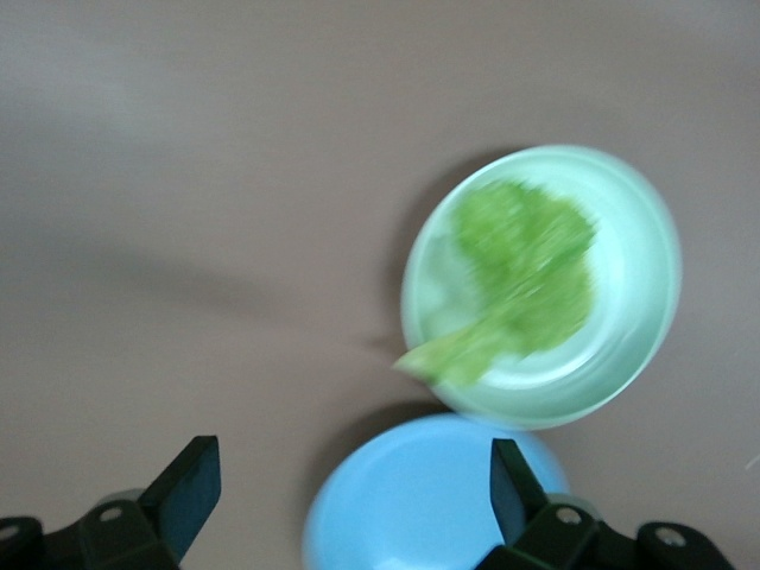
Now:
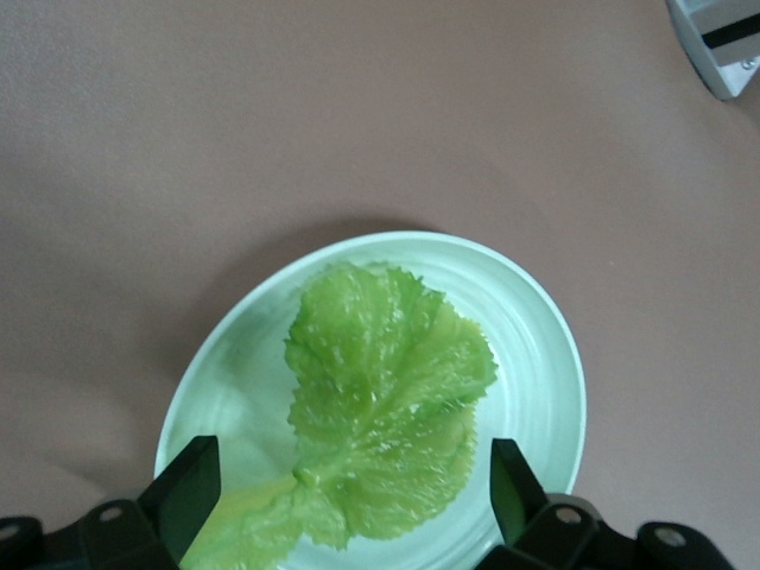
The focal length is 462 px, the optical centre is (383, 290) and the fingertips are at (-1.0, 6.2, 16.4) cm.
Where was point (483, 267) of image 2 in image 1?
[566, 162]
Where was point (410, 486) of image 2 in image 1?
[554, 313]
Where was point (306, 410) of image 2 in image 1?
[479, 281]
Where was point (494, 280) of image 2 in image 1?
[575, 169]
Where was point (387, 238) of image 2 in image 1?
[498, 163]
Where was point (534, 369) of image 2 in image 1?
[623, 219]
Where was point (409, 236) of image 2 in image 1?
[510, 158]
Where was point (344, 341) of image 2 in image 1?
[491, 233]
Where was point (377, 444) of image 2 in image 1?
[526, 287]
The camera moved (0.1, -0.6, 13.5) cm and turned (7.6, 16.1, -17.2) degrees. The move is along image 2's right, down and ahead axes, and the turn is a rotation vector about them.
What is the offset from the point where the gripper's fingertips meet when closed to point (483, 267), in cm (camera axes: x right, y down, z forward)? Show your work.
In image 1: (566, 162)
Lens distortion: small
With the camera's turn undone = (566, 162) rotated by (-7.6, -16.1, 17.2) degrees = (445, 268)
Parallax in x = 445 - 483 = -38 px
Pixels from centre = 445 - 383 = 62 px
Depth = (focal length * move right - pixels from centre * move ahead) / parallax = (462 * 0.1 - 62 * 13.5) / (-38) = (46.2 - 837) / (-38) = -790.8 / (-38) = 20.8 cm
Right of the camera = (x - centre x) * depth / focal length = (483 - 383) * 20.8 / 462 = 4.5 cm
Down from the camera = (y - centre y) * depth / focal length = (267 - 290) * 20.8 / 462 = -1.0 cm
From the fingertips = (right, down, depth) - fingertips = (4.5, -1.0, 20.8) - (-1.0, 6.2, 16.4) = (5.5, -7.2, 4.4) cm
Between the fingers? no
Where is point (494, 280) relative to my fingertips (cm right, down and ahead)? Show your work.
In image 1: (575, 169)
Lens distortion: small
With the camera's turn undone = (575, 169) rotated by (-7.6, -16.1, 17.2) degrees = (450, 276)
Parallax in x = 450 - 494 = -44 px
Pixels from centre = 450 - 383 = 67 px
Depth = (focal length * move right - pixels from centre * move ahead) / parallax = (462 * 0.1 - 67 * 13.5) / (-44) = (46.2 - 904.5) / (-44) = -858.3 / (-44) = 19.5 cm
Right of the camera = (x - centre x) * depth / focal length = (494 - 383) * 19.5 / 462 = 4.7 cm
Down from the camera = (y - centre y) * depth / focal length = (280 - 290) * 19.5 / 462 = -0.4 cm
From the fingertips = (right, down, depth) - fingertips = (4.7, -0.4, 19.5) - (-1.0, 6.2, 16.4) = (5.7, -6.6, 3.1) cm
Between the fingers? no
